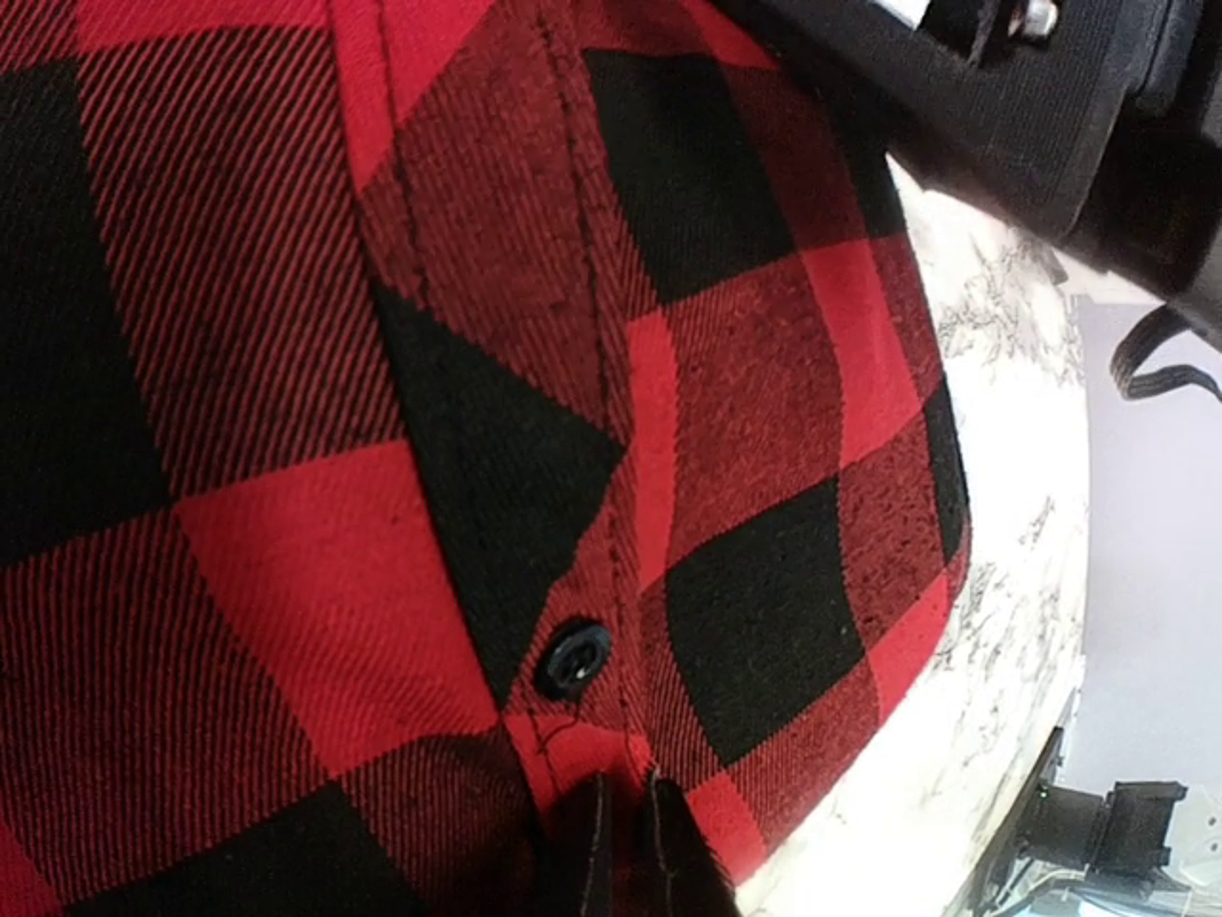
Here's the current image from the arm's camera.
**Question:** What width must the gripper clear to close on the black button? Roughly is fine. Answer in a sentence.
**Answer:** The estimated width of the black button is 1 cm.

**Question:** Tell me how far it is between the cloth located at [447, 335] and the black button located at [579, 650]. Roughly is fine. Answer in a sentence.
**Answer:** The real-world distance between the cloth located at [447, 335] and the black button located at [579, 650] is approximately 4 cm.

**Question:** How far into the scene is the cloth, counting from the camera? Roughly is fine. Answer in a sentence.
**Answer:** Looking through the camera, the cloth is about 7 cm away.

